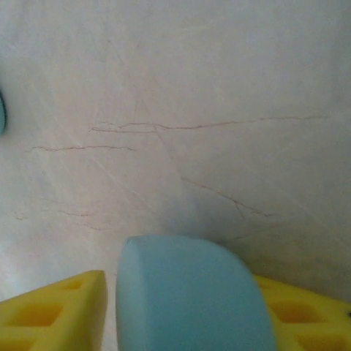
The left/right gap between the gripper fingers and the light-blue oval charging case at [186, 293] measures 4 mm right.
